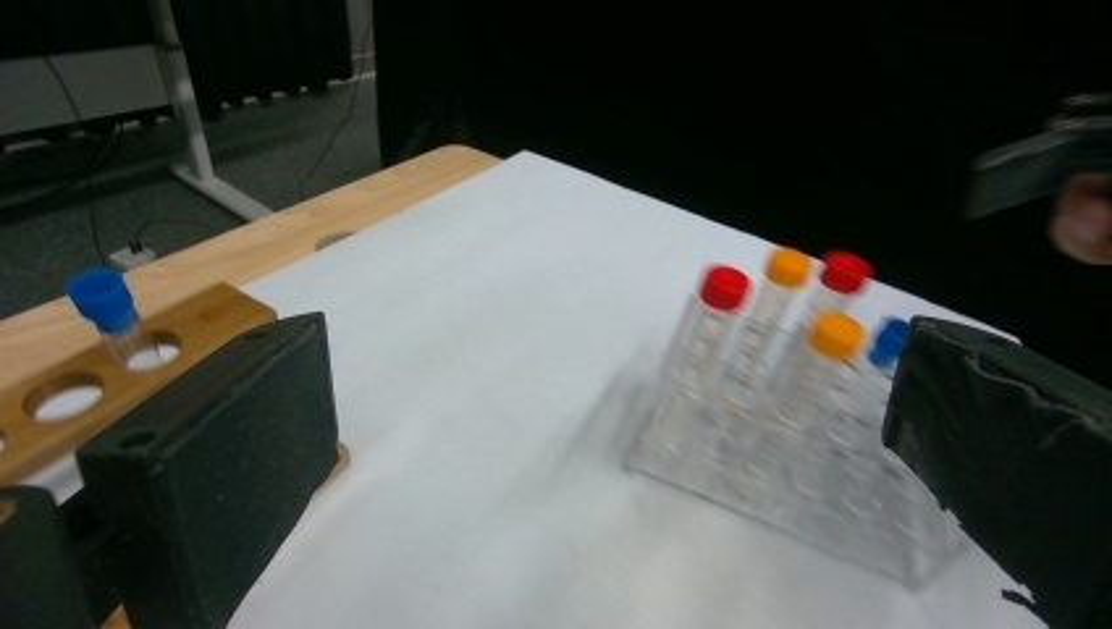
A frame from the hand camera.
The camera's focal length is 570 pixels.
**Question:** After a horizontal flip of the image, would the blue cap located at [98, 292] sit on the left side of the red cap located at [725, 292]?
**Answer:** No.

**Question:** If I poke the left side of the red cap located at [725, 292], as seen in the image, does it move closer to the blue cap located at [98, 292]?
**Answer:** No.

